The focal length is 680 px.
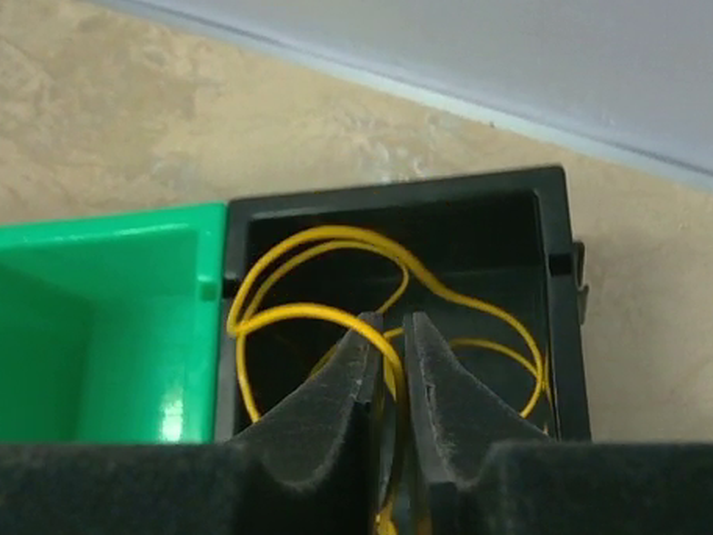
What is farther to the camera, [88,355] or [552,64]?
[88,355]

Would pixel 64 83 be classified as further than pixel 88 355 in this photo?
Yes

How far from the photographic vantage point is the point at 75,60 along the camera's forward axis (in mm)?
409

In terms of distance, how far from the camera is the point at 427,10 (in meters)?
0.279

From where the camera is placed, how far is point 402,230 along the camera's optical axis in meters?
0.245

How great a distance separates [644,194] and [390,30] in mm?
136

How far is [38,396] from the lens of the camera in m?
0.307

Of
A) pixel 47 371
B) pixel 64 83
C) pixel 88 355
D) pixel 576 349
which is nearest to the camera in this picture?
pixel 576 349

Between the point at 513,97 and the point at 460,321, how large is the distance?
108 mm

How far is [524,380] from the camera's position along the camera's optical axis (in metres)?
0.272

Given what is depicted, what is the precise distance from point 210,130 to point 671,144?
0.750 ft

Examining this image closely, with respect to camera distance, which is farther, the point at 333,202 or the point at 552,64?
the point at 552,64

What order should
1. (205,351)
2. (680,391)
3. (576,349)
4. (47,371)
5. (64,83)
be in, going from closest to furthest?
1. (576,349)
2. (205,351)
3. (680,391)
4. (47,371)
5. (64,83)

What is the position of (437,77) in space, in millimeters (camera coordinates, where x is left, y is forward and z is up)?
(-39, 326, 92)

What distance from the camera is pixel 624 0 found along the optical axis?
21.7 cm

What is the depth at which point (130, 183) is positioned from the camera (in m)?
0.368

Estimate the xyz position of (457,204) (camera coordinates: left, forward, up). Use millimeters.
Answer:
(-34, 228, 21)

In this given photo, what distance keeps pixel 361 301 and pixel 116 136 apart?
0.588 ft

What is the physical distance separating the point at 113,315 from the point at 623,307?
23.6cm

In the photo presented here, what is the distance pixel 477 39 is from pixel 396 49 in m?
0.054

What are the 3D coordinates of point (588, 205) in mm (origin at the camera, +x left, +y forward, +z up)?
(-102, 292, 27)

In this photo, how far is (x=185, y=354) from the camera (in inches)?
12.65

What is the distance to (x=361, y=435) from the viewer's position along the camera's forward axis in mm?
81
